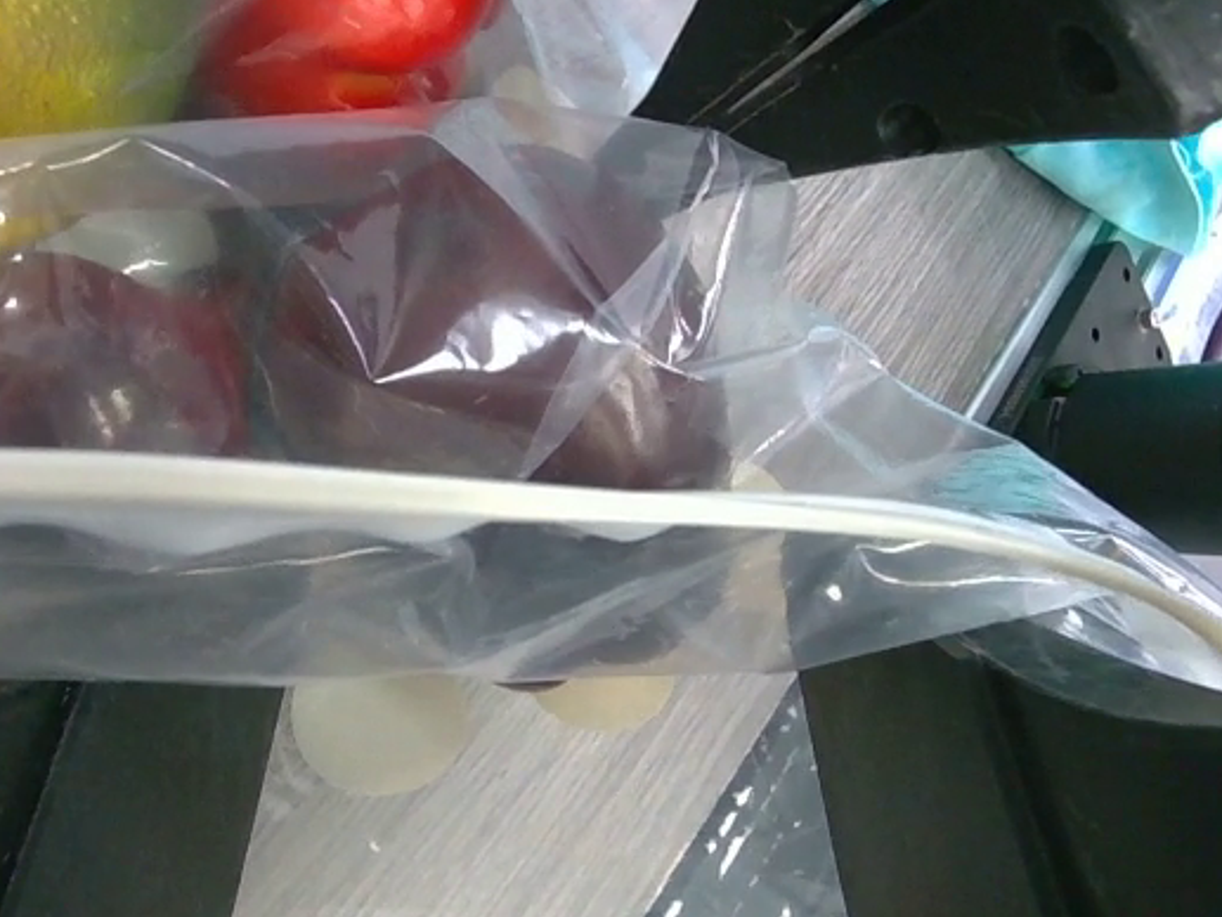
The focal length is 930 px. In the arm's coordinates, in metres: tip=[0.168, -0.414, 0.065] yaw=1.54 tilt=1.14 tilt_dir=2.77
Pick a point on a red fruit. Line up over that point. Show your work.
Red fruit: pixel (53, 350)
Spot straight below the gripper: (403, 525)
Gap right in the image ≈ -0.076 m
Gap up in the image ≈ 0.012 m
Image right, in the arm's axes = (cos(yaw), sin(yaw)) = (cos(1.54), sin(1.54)) = (0.031, 1.000)
Image up, in the arm's axes = (-sin(yaw), cos(yaw)) = (-1.000, 0.031)
Move = gap right * image right + gap up * image up = -0.076 * (0.031, 1.000) + 0.012 * (-1.000, 0.031) = (-0.014, -0.076) m
Goal = tip + move = (0.168, -0.414) + (-0.014, -0.076) = (0.154, -0.490) m
Distance to move = sqrt((-0.014)^2 + (-0.076)^2) = 0.077 m
Lined up before the move (within 0.02 m)? 0.077 >= 0.02, so no
